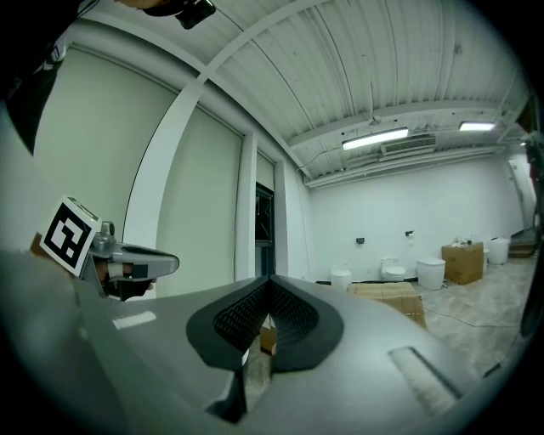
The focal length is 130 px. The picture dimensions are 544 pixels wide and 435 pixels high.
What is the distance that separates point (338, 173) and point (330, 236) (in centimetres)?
143.4

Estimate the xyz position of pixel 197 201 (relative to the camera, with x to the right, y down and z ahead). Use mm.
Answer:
(-656, -126, 1072)

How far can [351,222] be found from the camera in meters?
2.614

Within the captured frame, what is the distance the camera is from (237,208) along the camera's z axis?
1.421 metres

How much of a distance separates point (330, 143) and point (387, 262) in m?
2.508

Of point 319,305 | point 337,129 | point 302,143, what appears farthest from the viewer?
point 302,143

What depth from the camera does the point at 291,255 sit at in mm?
1915

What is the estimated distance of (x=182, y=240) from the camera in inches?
35.88

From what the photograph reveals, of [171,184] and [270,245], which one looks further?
[270,245]

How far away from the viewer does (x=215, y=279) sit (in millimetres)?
1077

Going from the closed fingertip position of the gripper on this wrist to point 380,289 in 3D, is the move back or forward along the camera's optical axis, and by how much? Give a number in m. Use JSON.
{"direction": "forward", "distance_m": 0.575}

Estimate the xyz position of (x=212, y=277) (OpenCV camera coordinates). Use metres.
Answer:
(-0.532, 0.565, 1.056)

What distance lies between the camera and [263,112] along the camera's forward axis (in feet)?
5.042

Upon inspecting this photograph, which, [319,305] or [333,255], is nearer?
[319,305]

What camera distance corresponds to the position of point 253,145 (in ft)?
5.133

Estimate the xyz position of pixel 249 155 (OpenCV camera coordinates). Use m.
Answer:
(-0.262, -0.764, 1.523)

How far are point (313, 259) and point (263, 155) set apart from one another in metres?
2.322

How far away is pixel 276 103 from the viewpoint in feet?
4.717

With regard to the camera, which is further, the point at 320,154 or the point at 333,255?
the point at 333,255

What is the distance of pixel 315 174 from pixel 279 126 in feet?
5.685

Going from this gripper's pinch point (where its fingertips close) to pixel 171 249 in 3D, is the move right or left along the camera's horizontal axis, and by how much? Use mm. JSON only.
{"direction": "left", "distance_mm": 749}

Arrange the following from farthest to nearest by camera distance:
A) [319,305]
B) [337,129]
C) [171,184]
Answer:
[337,129] → [171,184] → [319,305]

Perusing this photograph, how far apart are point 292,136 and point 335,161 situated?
1.217 metres

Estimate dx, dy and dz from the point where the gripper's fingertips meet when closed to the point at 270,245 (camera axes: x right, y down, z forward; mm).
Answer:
(13, 412, 1896)

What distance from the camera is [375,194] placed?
2394 mm

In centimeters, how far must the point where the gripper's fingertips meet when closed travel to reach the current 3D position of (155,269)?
15.6

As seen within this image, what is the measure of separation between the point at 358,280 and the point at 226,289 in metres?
3.197
